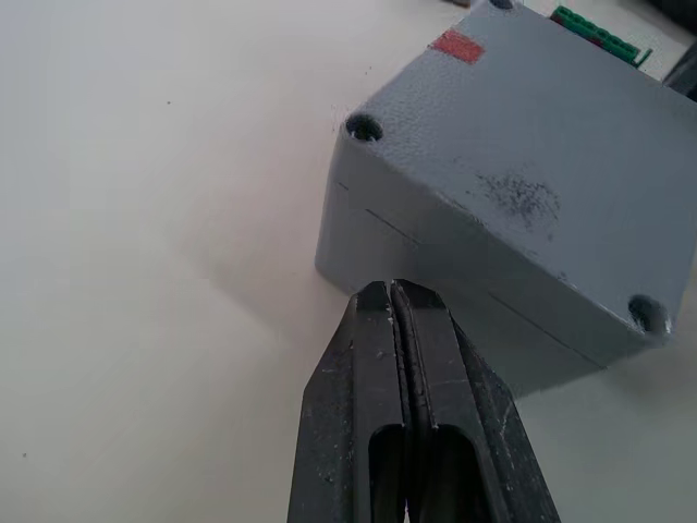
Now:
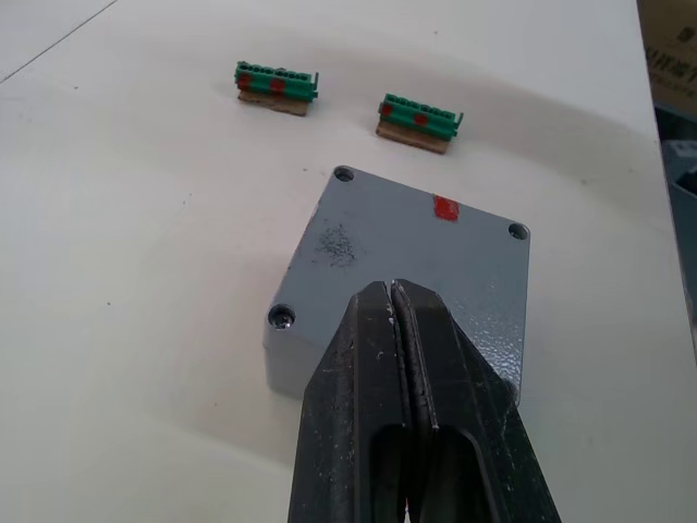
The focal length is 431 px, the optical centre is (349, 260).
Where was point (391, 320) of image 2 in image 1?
on the gripper
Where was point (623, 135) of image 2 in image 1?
out of view
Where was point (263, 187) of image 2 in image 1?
[385, 63]
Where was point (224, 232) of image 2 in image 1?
[328, 90]
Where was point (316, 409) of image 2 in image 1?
on the gripper
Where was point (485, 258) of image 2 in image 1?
[669, 158]
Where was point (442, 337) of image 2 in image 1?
on the gripper
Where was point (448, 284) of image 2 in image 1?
[607, 167]
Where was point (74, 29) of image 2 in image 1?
out of view
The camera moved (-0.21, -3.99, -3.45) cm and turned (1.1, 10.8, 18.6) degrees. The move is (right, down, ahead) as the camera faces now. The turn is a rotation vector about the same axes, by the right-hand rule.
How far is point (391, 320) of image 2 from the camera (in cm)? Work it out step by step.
Same point in image 1: it moves with the camera, so can't triangulate
Estimated depth: about 7.4 cm
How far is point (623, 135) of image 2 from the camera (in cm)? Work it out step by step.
Same point in image 1: out of view, so can't triangulate
Estimated depth: about 29.9 cm
